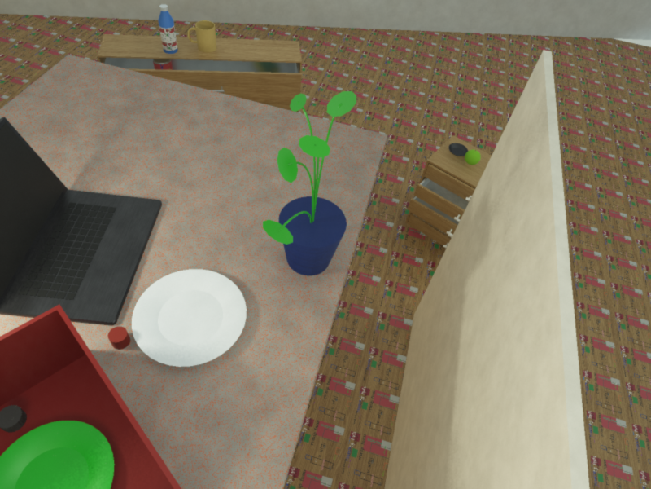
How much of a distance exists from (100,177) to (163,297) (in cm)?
42.6

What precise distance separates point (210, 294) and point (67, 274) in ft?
1.011

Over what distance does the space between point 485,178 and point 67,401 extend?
47.58 inches

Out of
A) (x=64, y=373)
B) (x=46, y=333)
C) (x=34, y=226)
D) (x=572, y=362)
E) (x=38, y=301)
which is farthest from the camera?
(x=34, y=226)

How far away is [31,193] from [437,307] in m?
1.232

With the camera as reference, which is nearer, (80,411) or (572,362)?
(572,362)

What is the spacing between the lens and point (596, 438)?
187.0cm

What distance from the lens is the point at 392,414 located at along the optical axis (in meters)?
1.845

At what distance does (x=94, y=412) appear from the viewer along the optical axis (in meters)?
0.846

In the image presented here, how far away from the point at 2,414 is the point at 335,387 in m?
1.268

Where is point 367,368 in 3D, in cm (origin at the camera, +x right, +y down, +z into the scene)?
(17.5, 51.7, 195.4)

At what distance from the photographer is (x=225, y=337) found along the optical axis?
95.5 cm

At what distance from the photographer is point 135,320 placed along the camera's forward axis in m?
0.955

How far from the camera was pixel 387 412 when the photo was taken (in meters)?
1.847

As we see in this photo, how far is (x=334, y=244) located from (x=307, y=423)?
1.053 metres

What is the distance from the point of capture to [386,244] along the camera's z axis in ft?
7.831

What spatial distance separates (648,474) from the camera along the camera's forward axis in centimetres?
180.1

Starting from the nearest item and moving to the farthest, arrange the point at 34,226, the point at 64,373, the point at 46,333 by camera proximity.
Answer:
the point at 46,333
the point at 64,373
the point at 34,226

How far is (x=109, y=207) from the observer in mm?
1135

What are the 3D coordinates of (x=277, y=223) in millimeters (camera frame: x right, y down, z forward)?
(-88, -38, 868)

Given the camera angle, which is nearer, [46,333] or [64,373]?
[46,333]

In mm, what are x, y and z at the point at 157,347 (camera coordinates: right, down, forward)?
(-332, 203, 927)
